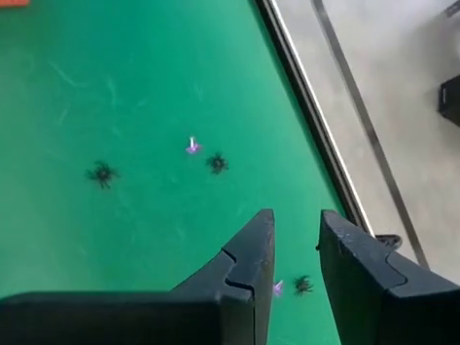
<question>how far left-right is the black spider at pixel (218, 162) relative to the hand</question>
<answer>Left by 8.9 centimetres</answer>
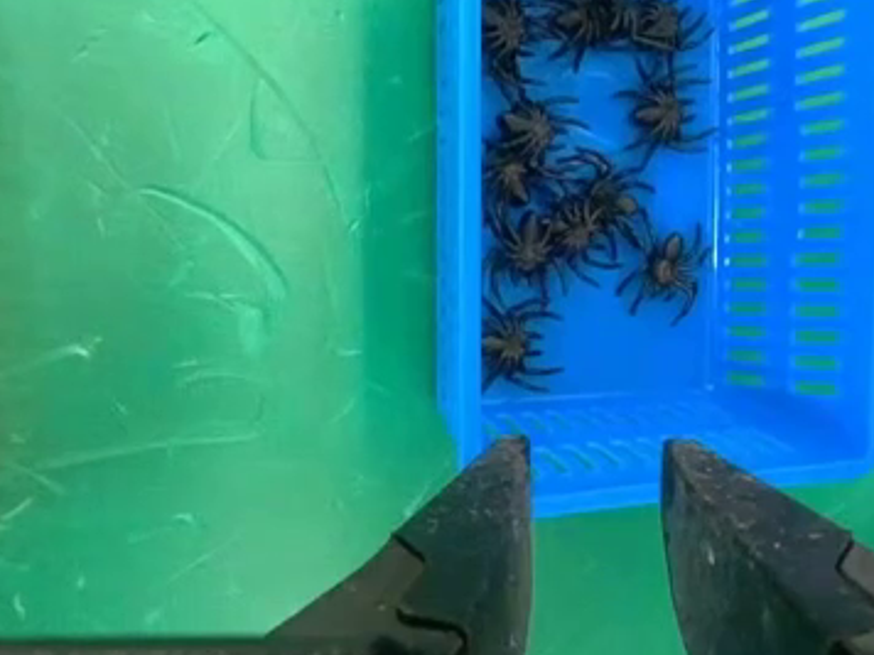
<question>how far left-right is the blue tray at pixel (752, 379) relative to the hand</question>
<answer>Right by 5.5 centimetres</answer>
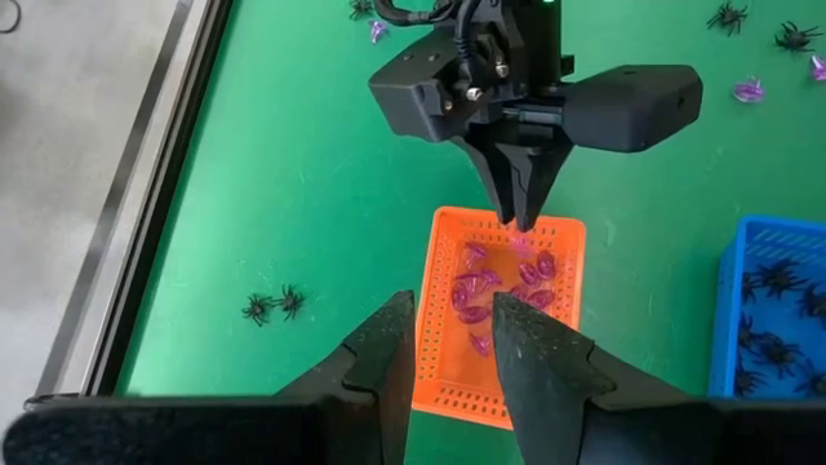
<question>how far left-right is the blue tray at pixel (767, 324) relative to the hand</question>
<answer>Right by 25.0 centimetres</answer>
